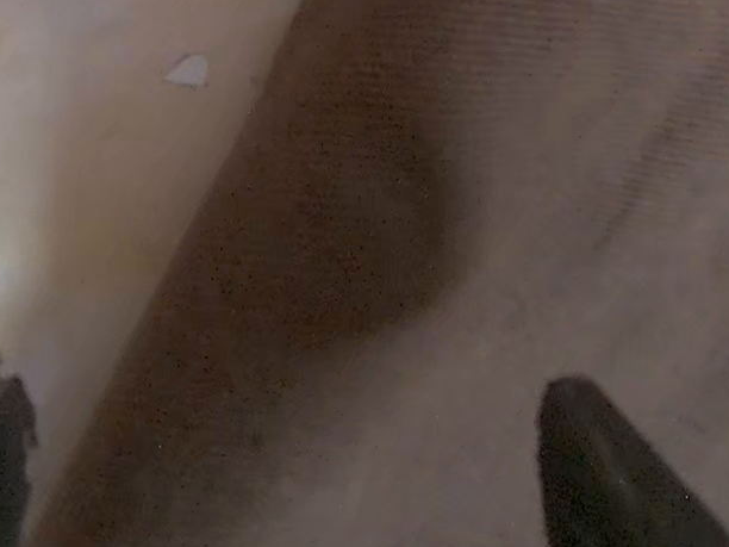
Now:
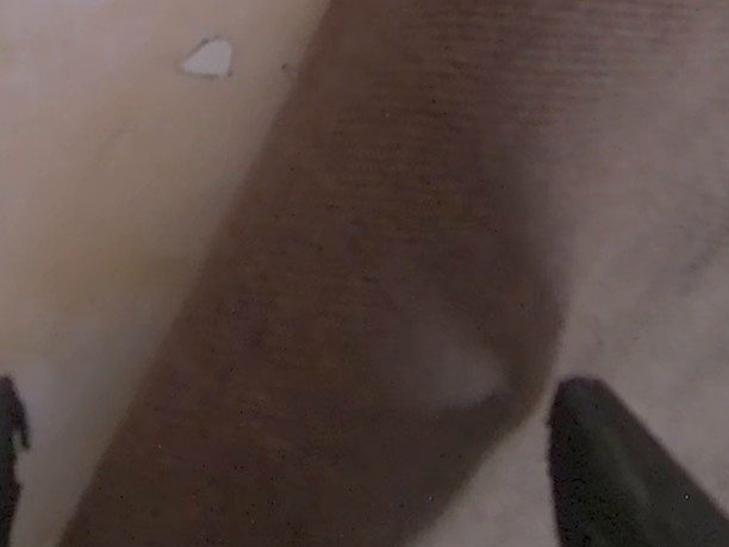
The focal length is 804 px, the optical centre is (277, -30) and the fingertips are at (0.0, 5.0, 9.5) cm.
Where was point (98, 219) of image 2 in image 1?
[95, 207]
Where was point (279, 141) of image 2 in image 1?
[246, 140]
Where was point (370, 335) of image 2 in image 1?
[318, 290]
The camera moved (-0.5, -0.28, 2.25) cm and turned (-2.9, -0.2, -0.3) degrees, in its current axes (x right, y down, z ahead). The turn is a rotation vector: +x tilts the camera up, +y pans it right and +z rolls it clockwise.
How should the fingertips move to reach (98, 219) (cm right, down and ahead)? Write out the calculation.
Same point in image 1: (95, 207)
Lens distortion: small
Without the rotation = (95, 207) rotated by (2.9, 0.2, 0.3) degrees = (99, 162)
Disparity in y = 162 - 219 = -57 px
Pixels from centre = 162 - (-30) = 192 px
Depth = (focal length · move down - pixels from centre · move ahead) / disparity = (804 · (-0.28) - 192 · 2.25) / (-57) = (-225.12 - 432) / (-57) = -657.12 / (-57) = 11.5 cm
Right of the camera ≈ -2.6 cm
Down from the camera ≈ 3.3 cm
Offset = (right, down, depth) - fingertips = (-2.6, 3.3, 11.5) - (0.0, 5.0, 9.5) = (-2.6, -1.7, 2.0) cm
Between the fingers? no
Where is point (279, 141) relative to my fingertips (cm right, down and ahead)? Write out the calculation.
Same point in image 1: (246, 140)
Lens distortion: small
Without the rotation = (246, 140) rotated by (2.9, 0.2, 0.3) degrees = (248, 98)
Disparity in y = 98 - 141 = -43 px
Pixels from centre = 98 - (-30) = 128 px
Depth = (focal length · move down - pixels from centre · move ahead) / disparity = (804 · (-0.28) - 128 · 2.25) / (-43) = (-225.12 - 288) / (-43) = -513.12 / (-43) = 11.9 cm
Right of the camera = (x - centre x) · depth / focal length = (279 - 277) · 11.9 / 804 = 0.0 cm
Down from the camera = (y - centre y) · depth / focal length = (141 - (-30)) · 11.9 / 804 = 2.5 cm
Offset = (right, down, depth) - fingertips = (0.0, 2.5, 11.9) - (0.0, 5.0, 9.5) = (0.0, -2.5, 2.4) cm
Between the fingers? no
